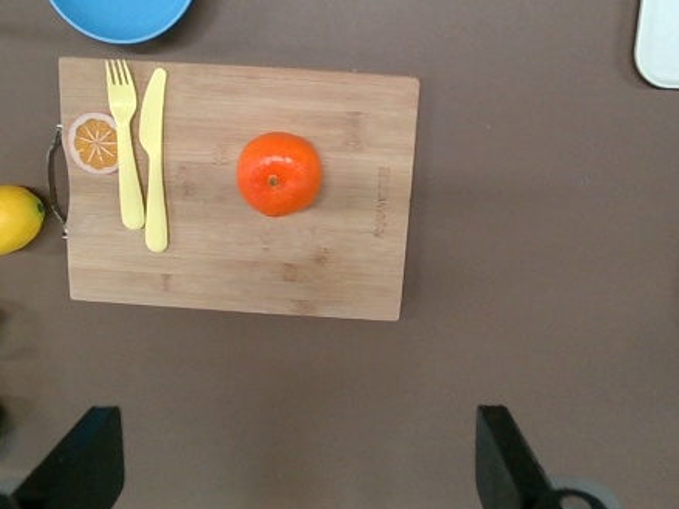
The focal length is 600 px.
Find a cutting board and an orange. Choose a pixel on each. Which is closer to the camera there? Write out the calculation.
Cutting board: at (328, 259), depth ≈ 58.0 cm
Orange: at (280, 174), depth ≈ 50.3 cm
Depths: 50.3 < 58.0
Answer: orange
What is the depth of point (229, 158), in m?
0.559
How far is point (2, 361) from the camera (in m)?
0.616
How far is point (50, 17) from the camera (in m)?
0.539
